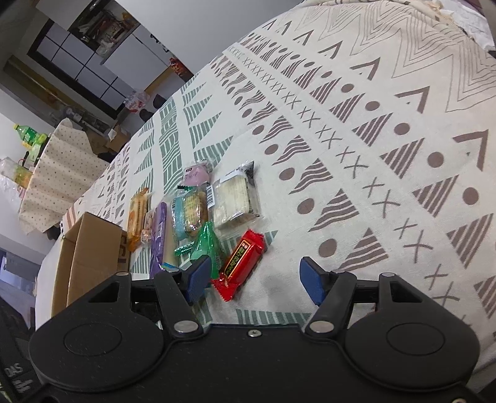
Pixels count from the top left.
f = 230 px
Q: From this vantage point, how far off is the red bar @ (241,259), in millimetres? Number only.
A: 206
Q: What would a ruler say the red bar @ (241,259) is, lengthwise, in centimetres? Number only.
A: 7
